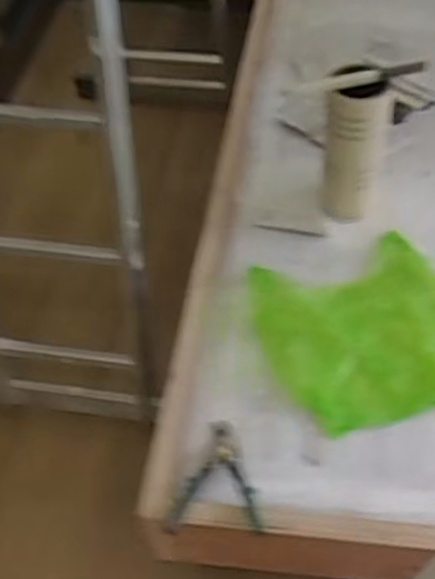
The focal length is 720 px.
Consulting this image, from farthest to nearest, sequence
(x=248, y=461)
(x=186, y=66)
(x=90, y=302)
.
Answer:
(x=186, y=66) → (x=90, y=302) → (x=248, y=461)

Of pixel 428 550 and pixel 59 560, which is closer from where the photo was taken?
pixel 428 550

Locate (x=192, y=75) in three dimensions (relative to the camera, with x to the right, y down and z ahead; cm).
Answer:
(-7.6, -67.2, 230.9)

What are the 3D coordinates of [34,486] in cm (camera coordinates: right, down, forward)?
(-36.8, 40.1, 148.7)

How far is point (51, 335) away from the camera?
198.1cm

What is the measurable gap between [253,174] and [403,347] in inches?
22.52

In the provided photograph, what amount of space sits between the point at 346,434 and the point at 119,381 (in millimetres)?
559

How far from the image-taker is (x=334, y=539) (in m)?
1.067

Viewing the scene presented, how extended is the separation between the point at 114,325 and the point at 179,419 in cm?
83.7

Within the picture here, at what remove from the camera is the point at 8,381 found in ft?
5.364

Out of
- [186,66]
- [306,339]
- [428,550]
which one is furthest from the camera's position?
[186,66]

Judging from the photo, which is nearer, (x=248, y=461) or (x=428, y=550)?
(x=428, y=550)

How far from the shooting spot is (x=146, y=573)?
1424 mm

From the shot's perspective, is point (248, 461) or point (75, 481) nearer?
point (248, 461)

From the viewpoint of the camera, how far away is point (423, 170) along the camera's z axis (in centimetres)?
165.3

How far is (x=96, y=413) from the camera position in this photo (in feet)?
5.306

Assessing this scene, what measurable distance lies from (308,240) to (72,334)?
800 millimetres

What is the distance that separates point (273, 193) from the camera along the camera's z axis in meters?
1.592

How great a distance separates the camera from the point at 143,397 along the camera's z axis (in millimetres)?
1572

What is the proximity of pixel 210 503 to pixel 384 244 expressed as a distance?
0.666 metres

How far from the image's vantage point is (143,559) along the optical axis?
143.6 cm

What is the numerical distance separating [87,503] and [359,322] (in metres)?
0.663

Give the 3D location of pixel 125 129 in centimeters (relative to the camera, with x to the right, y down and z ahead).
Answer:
(-14.3, -25.0, 115.9)
